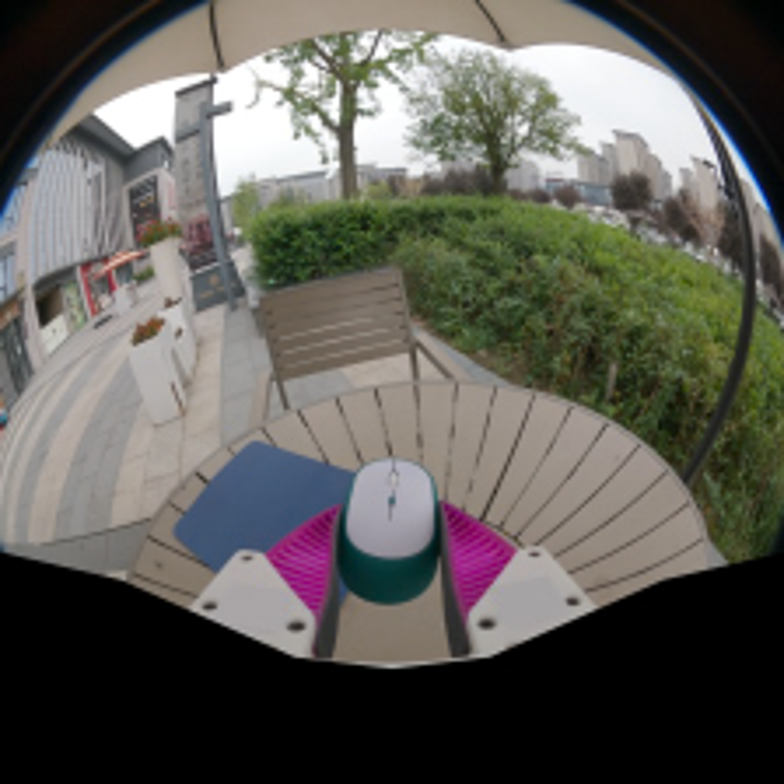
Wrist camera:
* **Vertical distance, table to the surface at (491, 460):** 0.0 centimetres
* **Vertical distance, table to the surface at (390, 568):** 18.0 centimetres
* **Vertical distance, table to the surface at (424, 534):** 18.5 centimetres
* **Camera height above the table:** 30.5 centimetres
